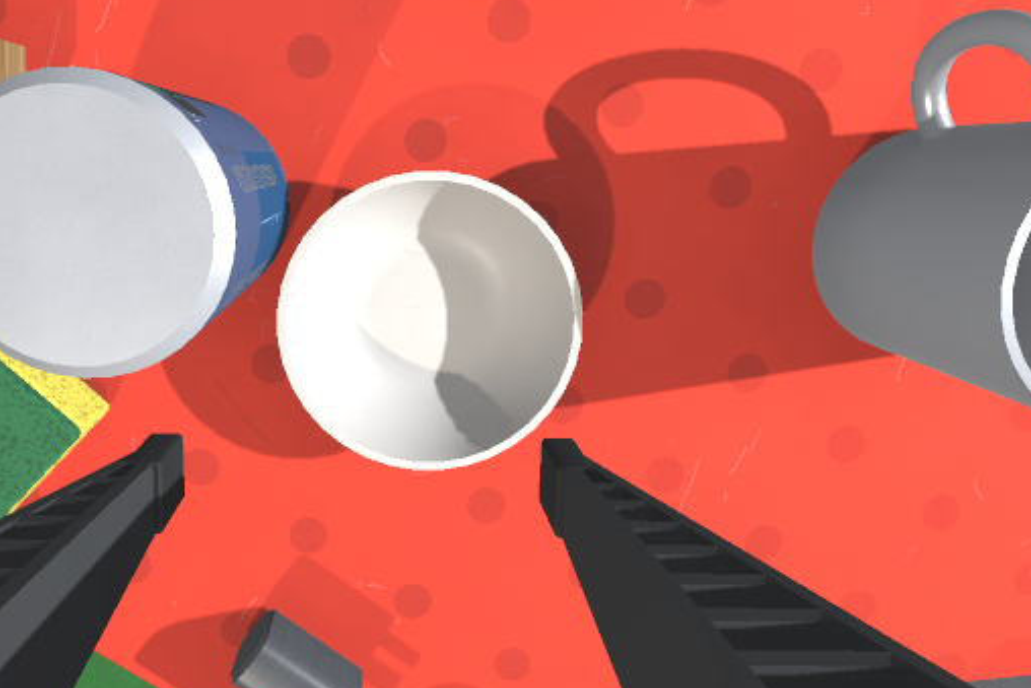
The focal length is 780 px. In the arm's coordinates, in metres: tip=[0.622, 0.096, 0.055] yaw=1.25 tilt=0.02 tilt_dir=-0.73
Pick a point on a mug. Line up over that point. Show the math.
Mug: pixel (952, 228)
Going straight down, the gripper lands at: (376, 326)
Gap right in the picture: about 0.166 m
Gap up in the picture: about 0.046 m
Picture right, in the arm's axes = (cos(yaw), sin(yaw)) = (cos(1.25), sin(1.25)) = (0.315, 0.949)
Picture up, in the arm's axes = (-sin(yaw), cos(yaw)) = (-0.949, 0.315)
Move = gap right * picture right + gap up * picture up = 0.166 * (0.315, 0.949) + 0.046 * (-0.949, 0.315) = (0.009, 0.172) m
Goal = tip + move = (0.622, 0.096) + (0.009, 0.172) = (0.631, 0.268) m
Length of the move = sqrt(0.009^2 + 0.172^2) = 0.172 m
Lined up before the move (within 0.02 m)? 0.172 >= 0.02, so no
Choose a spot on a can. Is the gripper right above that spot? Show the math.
Can: pixel (98, 218)
Going straight down, the gripper lands at: (376, 326)
Gap right in the picture: about -0.063 m
Gap up in the picture: about 0.047 m
Picture right, in the arm's axes = (cos(yaw), sin(yaw)) = (cos(1.25), sin(1.25)) = (0.315, 0.949)
Picture up, in the arm's axes = (-sin(yaw), cos(yaw)) = (-0.949, 0.315)
Move = gap right * picture right + gap up * picture up = -0.063 * (0.315, 0.949) + 0.047 * (-0.949, 0.315) = (-0.064, -0.045) m
Goal = tip + move = (0.622, 0.096) + (-0.064, -0.045) = (0.558, 0.051) m
Length of the move = sqrt((-0.064)^2 + (-0.045)^2) = 0.078 m
Lined up (within 0.02 m)? 0.078 >= 0.02, so no
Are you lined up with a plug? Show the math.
Plug: pixel (305, 682)
Going straight down, the gripper lands at: (376, 326)
Gap right in the picture: about -0.025 m
Gap up in the picture: about -0.135 m
Picture right, in the arm's axes = (cos(yaw), sin(yaw)) = (cos(1.25), sin(1.25)) = (0.315, 0.949)
Picture up, in the arm's axes = (-sin(yaw), cos(yaw)) = (-0.949, 0.315)
Move = gap right * picture right + gap up * picture up = -0.025 * (0.315, 0.949) + (-0.135) * (-0.949, 0.315) = (0.120, -0.066) m
Goal = tip + move = (0.622, 0.096) + (0.120, -0.066) = (0.742, 0.030) m
Length of the move = sqrt(0.120^2 + (-0.066)^2) = 0.137 m
Lined up (within 0.02 m)? 0.137 >= 0.02, so no
